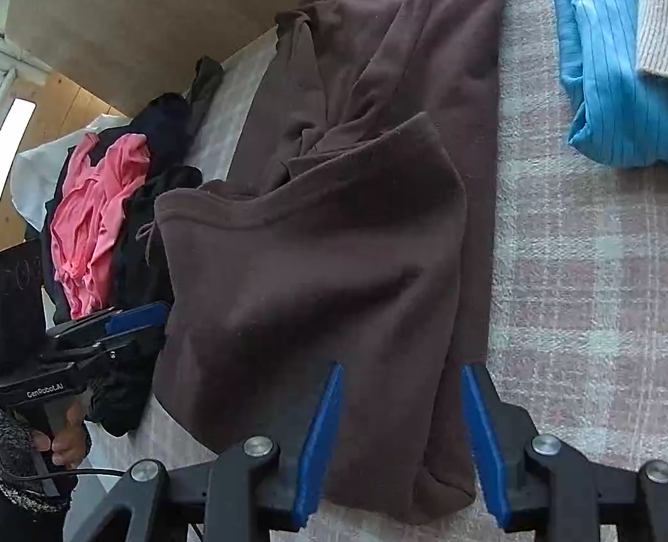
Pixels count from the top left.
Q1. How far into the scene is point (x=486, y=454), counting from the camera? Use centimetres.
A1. 8 centimetres.

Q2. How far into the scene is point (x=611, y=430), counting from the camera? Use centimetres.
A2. 11 centimetres.

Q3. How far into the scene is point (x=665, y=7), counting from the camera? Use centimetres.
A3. 8 centimetres.

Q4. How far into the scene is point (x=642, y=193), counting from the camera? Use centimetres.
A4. 12 centimetres.

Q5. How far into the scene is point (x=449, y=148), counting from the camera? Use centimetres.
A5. 17 centimetres.

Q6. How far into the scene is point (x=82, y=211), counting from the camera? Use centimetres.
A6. 43 centimetres.

